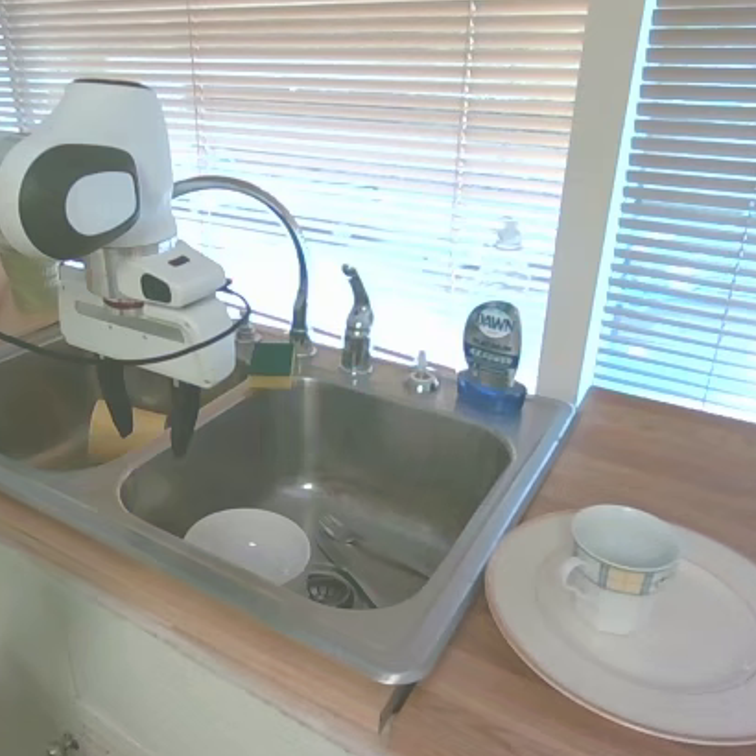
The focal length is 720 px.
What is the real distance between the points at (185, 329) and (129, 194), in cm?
12.1
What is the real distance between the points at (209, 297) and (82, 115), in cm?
17.7
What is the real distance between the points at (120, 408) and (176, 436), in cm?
8.5
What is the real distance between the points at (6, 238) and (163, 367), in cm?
18.8
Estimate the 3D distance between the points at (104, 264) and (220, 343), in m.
0.121
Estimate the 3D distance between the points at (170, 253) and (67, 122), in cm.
14.1
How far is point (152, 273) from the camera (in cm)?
61.3
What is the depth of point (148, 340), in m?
0.664
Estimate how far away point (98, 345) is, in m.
0.711
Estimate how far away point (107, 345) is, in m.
0.703
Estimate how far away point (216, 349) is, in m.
0.634
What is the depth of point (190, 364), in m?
0.641
